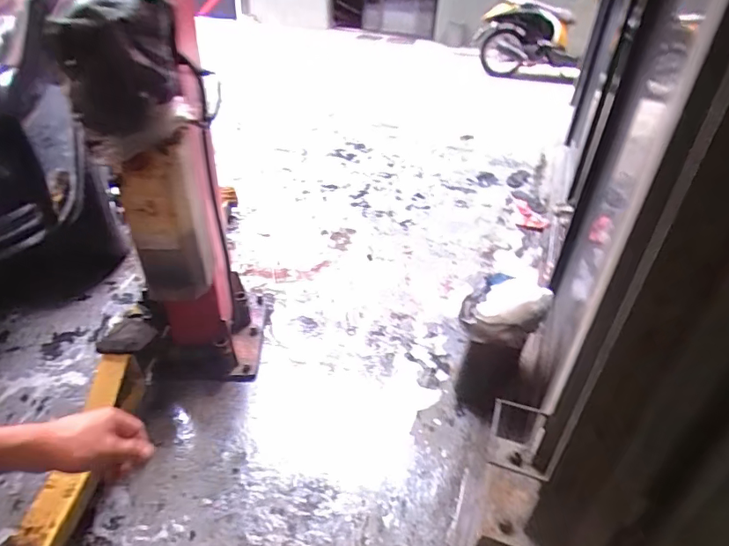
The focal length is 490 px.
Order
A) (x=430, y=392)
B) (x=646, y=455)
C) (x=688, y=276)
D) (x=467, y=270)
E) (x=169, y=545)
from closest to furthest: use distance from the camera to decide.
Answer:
(x=688, y=276) < (x=646, y=455) < (x=169, y=545) < (x=430, y=392) < (x=467, y=270)

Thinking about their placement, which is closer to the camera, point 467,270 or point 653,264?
point 653,264

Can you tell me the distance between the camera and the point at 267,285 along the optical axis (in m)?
2.139

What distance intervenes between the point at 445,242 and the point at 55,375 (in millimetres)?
1742

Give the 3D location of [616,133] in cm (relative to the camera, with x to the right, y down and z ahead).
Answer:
(87.7, -48.5, 170.3)

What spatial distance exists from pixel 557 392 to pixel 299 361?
93.9 centimetres

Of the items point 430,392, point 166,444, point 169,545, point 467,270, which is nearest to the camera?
point 169,545

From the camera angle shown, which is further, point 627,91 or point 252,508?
point 627,91

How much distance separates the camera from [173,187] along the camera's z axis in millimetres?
1107

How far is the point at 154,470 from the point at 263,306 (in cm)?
74.1

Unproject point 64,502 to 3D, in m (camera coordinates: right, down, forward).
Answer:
(-0.768, 0.587, 1.255)

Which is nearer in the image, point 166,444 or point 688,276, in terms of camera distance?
point 688,276

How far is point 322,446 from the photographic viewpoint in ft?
5.081

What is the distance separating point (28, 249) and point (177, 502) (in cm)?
94.2

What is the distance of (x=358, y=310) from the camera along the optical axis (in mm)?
2015

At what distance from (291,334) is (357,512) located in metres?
0.750

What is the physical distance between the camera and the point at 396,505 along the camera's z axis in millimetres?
1387

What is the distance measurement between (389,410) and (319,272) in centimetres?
76.0

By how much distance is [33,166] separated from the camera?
5.541 feet

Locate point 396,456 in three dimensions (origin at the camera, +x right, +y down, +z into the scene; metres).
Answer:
(0.100, 0.571, 1.524)

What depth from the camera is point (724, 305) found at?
713mm

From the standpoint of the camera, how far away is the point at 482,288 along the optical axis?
164.8 cm

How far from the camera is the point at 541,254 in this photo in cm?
234.8
